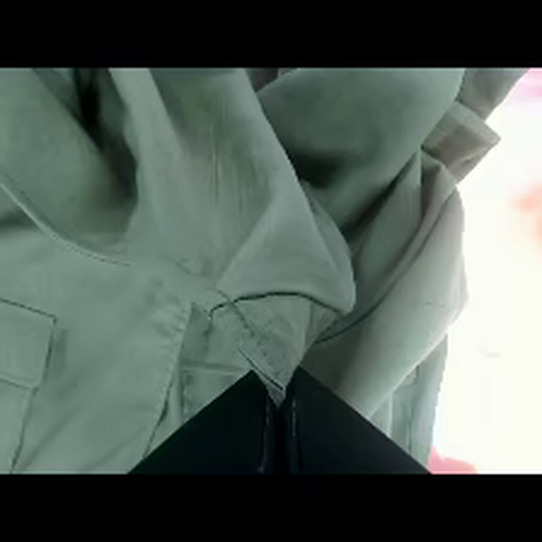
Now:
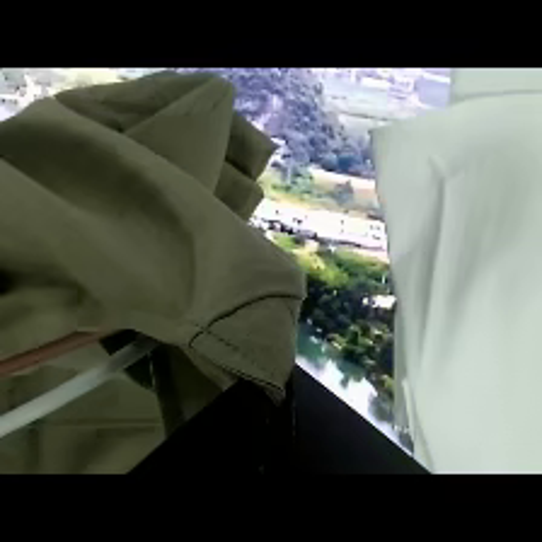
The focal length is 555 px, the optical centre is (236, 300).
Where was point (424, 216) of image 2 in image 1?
out of view
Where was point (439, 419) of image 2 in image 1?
out of view
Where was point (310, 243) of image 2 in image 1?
out of view
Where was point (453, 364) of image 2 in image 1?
out of view
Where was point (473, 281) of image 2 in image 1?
out of view
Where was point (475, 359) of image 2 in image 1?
out of view
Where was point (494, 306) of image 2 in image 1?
out of view
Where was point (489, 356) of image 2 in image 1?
out of view
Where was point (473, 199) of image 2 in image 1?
out of view
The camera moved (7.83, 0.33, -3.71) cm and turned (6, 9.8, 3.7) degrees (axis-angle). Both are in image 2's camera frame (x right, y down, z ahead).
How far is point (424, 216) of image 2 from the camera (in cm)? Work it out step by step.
Same point in image 1: out of view, so can't triangulate
Estimated depth ≈ 37.7 cm
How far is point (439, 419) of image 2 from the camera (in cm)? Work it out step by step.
Same point in image 1: out of view, so can't triangulate
Estimated depth ≈ 36.8 cm
